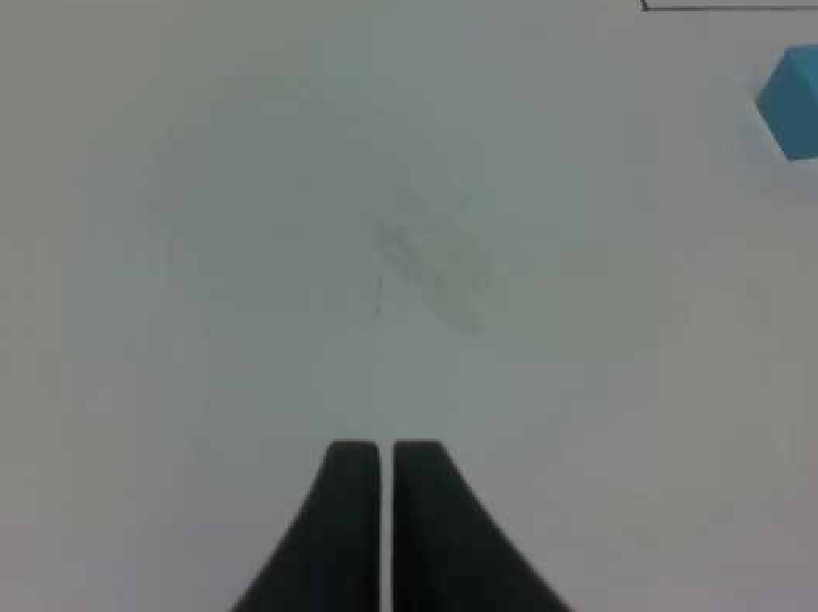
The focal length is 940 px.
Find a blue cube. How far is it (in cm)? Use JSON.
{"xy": [807, 105], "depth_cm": 43.9}
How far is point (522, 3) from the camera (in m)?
0.513
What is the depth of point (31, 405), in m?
0.355
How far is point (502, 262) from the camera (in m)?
0.409
